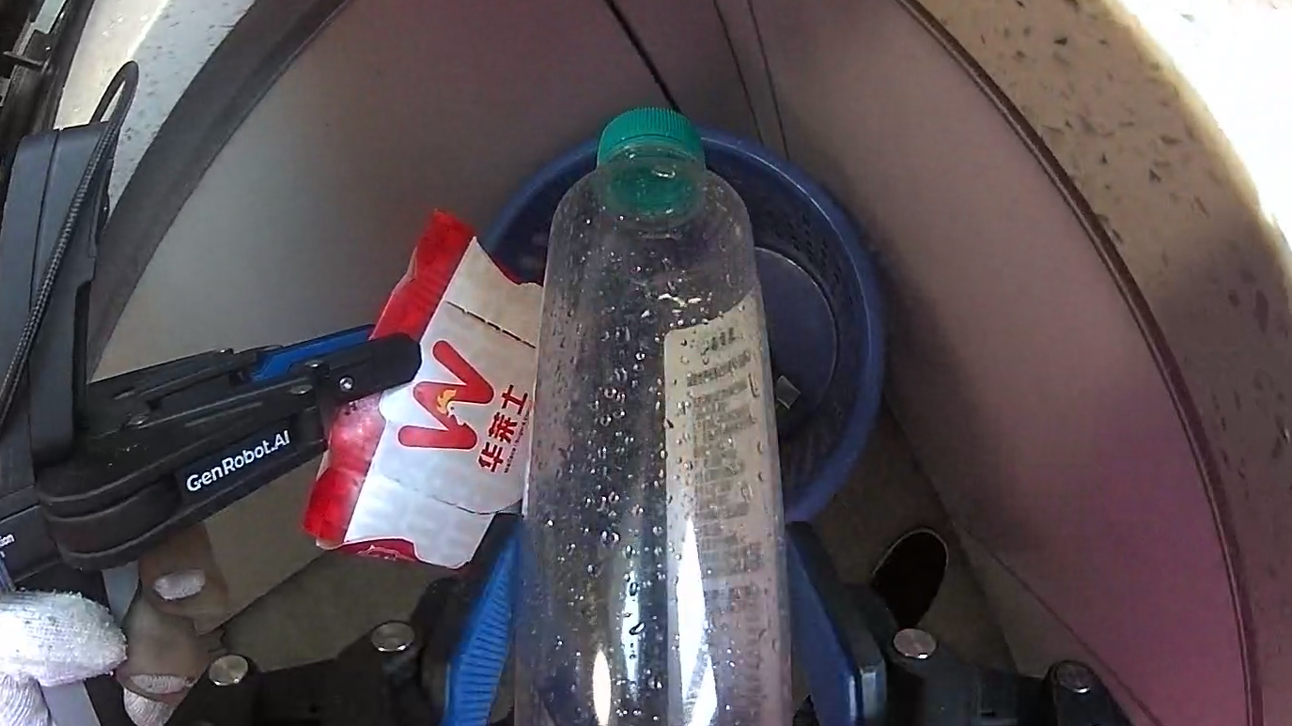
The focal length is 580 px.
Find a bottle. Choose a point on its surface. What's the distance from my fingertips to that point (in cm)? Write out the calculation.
Where the fingertips would meet: pixel (651, 535), depth: about 12.9 cm
Bottle: pixel (654, 723), depth: about 8.6 cm
Ahead = object depth - fingertip depth = 8.6 - 12.9 = -4.3 cm
Right of the fingertips: about 0.0 cm
Down from the fingertips: about 2.3 cm
Distance = sqrt(ahead^2 + right^2 + down^2) = sqrt((-4.3)^2 + 0.0^2 + 2.3^2) = 4.9 cm
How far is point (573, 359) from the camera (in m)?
0.119
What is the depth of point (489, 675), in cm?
8.4
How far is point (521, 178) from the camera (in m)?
0.333
